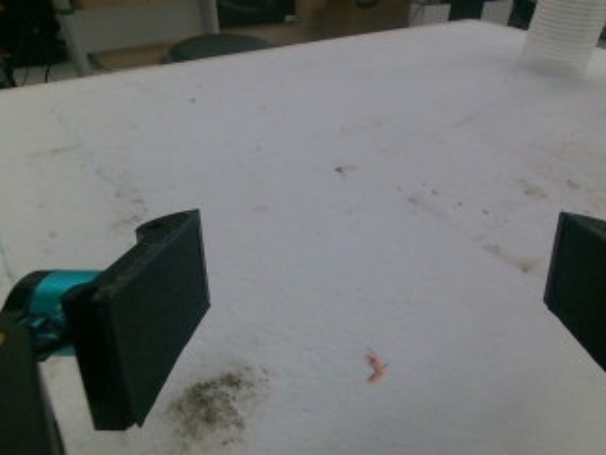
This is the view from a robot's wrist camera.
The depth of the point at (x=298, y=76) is 39.5 centimeters.
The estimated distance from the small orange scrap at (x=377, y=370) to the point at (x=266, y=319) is 4.7 centimeters.
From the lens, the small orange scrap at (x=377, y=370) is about 14.2 centimeters away.
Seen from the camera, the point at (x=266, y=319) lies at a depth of 16.1 centimeters.
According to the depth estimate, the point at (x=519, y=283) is 17.6 centimeters from the camera.
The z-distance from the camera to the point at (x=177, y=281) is 8.6 centimeters.
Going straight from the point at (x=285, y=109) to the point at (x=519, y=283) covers 22.6 centimeters.
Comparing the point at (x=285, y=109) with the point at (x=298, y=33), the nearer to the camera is the point at (x=285, y=109).
